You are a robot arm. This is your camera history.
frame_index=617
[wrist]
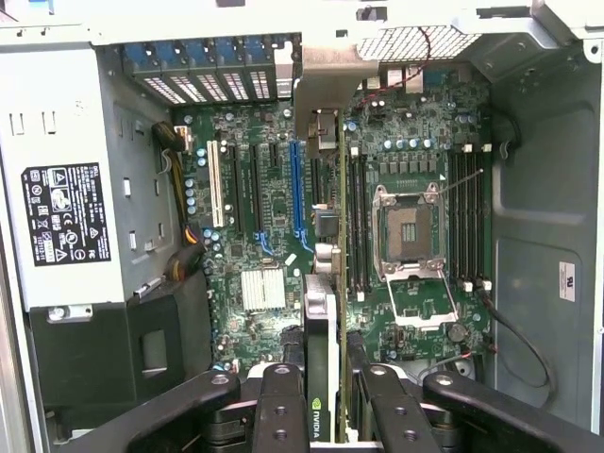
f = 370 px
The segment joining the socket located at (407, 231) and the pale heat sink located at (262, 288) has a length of 16.5 cm.
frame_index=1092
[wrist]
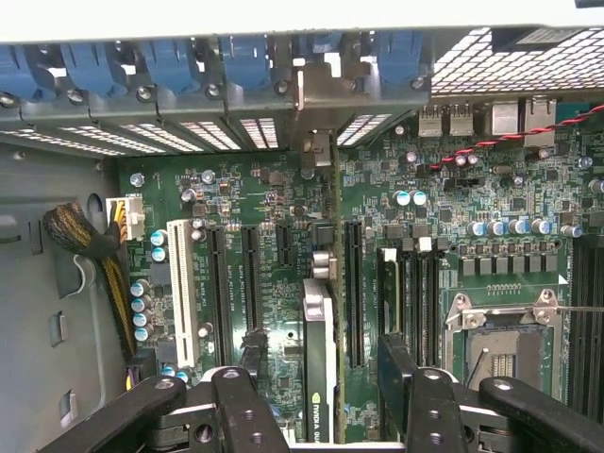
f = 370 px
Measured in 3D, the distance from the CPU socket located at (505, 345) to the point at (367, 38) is 21.2 cm.
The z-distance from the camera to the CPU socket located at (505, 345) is 23.4 cm.
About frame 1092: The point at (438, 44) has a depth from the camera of 11.3 cm.
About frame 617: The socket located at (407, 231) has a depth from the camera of 39.3 cm.
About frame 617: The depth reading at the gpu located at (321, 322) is 12.9 cm.
